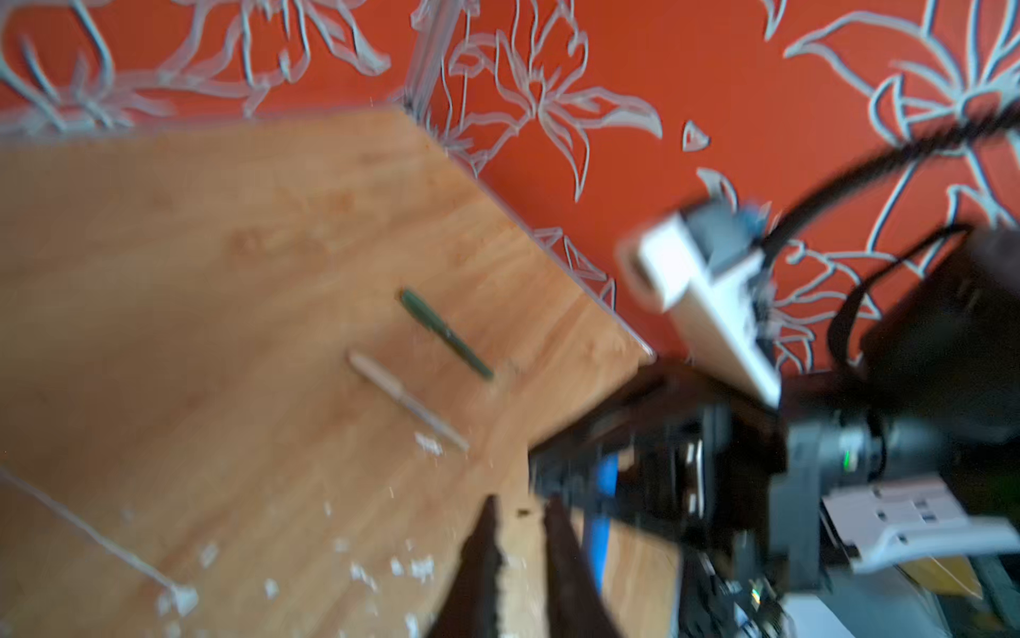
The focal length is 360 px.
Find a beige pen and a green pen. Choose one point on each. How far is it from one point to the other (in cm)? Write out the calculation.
Beige pen: pixel (408, 402), depth ≈ 34.4 cm
Green pen: pixel (447, 334), depth ≈ 40.8 cm
Gap across the image ≈ 6.2 cm
Depth gap = 40.8 − 34.4 = 6.4 cm
Straight-line distance = √(gap across the image² + depth gap²) = √(6.2² + 6.4²) = 8.9 cm
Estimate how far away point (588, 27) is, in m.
0.53
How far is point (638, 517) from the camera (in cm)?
16.2
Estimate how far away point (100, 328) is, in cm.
26.0
